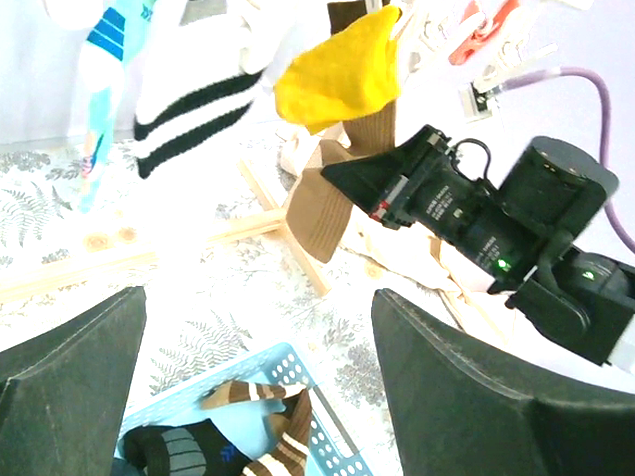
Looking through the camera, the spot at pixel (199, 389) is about 19 inches away.
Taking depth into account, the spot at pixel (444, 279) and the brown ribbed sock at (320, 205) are 15 inches apart.
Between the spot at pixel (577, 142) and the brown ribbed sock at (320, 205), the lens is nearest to the brown ribbed sock at (320, 205).
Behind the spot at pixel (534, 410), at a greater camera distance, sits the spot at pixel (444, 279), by 29 inches.
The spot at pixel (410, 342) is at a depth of 4 inches.
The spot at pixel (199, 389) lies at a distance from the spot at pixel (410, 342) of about 16 inches.
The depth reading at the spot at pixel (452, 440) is 4 inches.
